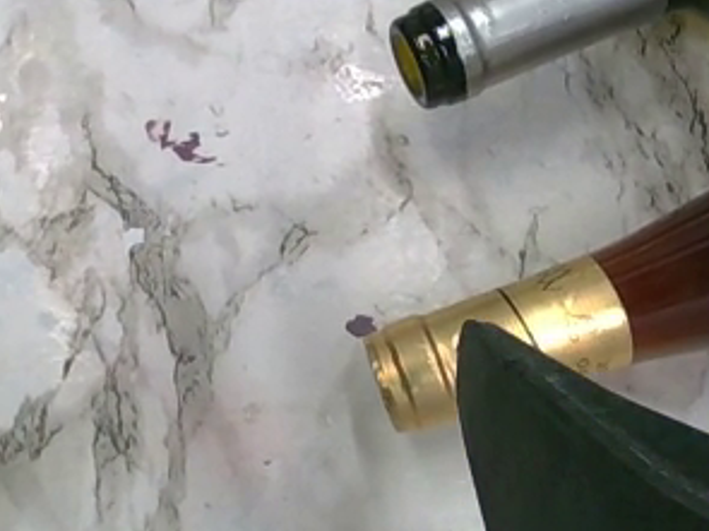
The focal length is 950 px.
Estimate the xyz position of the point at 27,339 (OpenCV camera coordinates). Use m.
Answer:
(-0.102, 0.023, 0.283)

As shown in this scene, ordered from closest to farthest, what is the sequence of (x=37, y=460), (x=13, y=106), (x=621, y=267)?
(x=621, y=267) → (x=37, y=460) → (x=13, y=106)

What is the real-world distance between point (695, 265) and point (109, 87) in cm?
18.2

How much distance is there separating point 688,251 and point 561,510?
0.508ft

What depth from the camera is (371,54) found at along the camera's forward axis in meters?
0.307

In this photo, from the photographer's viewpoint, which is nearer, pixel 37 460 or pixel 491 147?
pixel 37 460

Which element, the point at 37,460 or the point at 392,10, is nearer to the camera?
the point at 37,460

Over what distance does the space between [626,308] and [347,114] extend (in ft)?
0.352

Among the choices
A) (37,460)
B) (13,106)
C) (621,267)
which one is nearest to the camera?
(621,267)

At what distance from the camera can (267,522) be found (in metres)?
0.276

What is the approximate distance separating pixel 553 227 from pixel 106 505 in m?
0.158

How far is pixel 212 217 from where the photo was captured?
29.3cm

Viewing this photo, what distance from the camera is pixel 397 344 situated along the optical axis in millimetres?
247

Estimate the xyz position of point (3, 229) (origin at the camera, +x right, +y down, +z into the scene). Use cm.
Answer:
(-11.2, -1.1, 29.0)

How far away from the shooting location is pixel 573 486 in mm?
105

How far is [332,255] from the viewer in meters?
0.293

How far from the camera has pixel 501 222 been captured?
29.7 centimetres

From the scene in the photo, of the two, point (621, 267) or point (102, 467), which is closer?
point (621, 267)

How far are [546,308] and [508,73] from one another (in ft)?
0.210

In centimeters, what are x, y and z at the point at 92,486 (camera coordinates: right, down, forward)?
(-7.8, 6.6, 27.5)

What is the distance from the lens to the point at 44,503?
274 millimetres

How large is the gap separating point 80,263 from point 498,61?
13.9 centimetres

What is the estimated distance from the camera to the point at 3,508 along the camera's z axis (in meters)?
0.273
